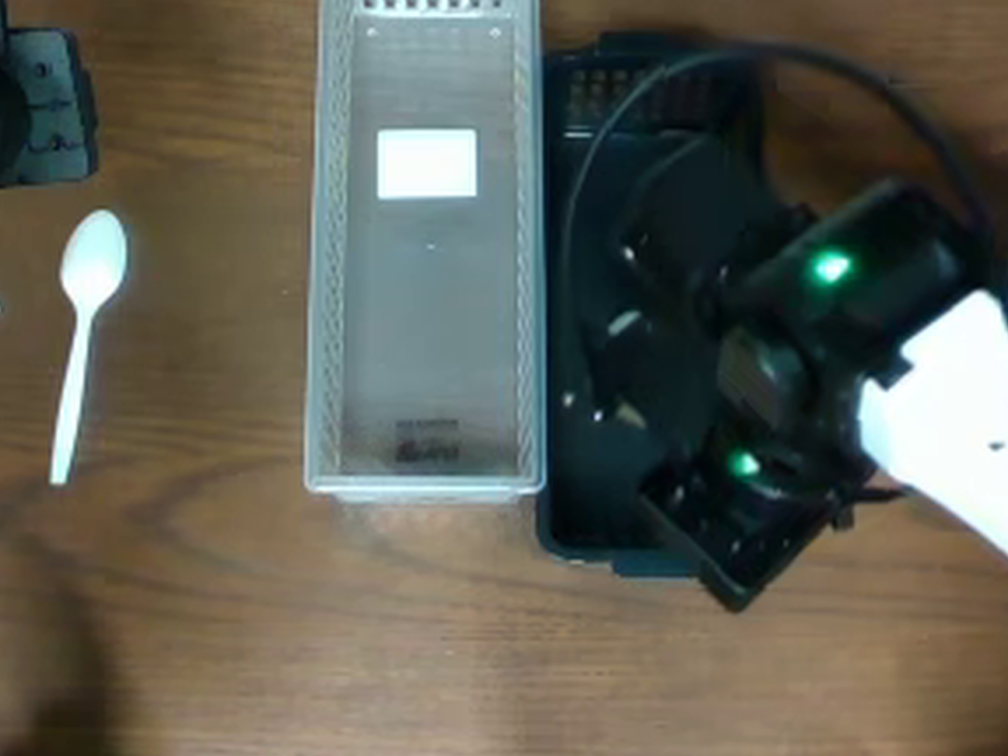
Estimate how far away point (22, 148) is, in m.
0.679
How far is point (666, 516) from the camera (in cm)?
66.3
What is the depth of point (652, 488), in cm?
66.9
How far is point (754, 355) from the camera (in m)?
0.537
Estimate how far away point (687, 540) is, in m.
0.658
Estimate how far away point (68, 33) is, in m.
0.670
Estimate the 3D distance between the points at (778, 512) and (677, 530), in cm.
4.2
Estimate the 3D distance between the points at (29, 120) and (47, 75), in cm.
2.1
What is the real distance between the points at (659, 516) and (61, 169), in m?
0.292
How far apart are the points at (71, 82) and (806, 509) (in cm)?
35.1
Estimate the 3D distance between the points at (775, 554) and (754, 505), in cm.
2.5
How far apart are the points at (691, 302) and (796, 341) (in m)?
0.100
